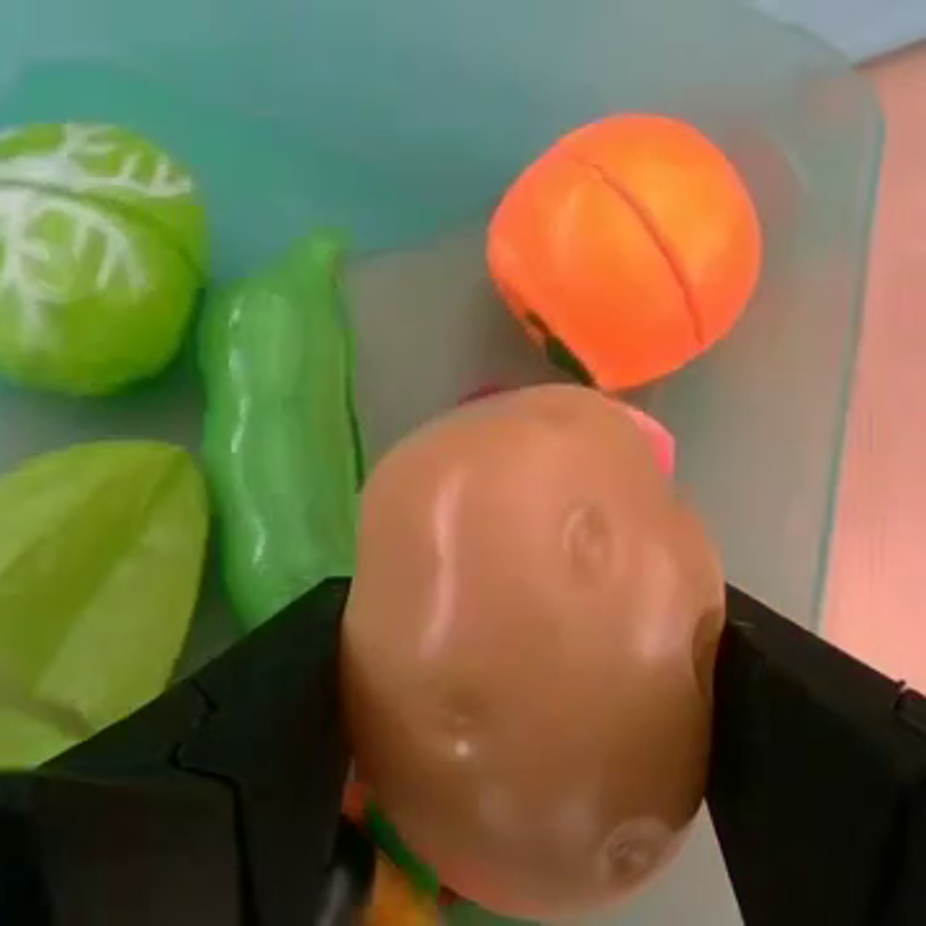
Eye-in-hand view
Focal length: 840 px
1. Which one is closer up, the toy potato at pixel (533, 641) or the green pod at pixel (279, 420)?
The toy potato is nearer.
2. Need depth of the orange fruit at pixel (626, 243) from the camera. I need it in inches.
Depth: 6.0 in.
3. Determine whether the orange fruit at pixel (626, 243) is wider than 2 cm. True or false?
True.
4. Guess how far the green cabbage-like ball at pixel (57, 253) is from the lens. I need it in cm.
It's roughly 13.6 cm from the lens.
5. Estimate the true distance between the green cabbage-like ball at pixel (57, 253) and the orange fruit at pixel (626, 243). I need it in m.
Looks like 0.098 m.
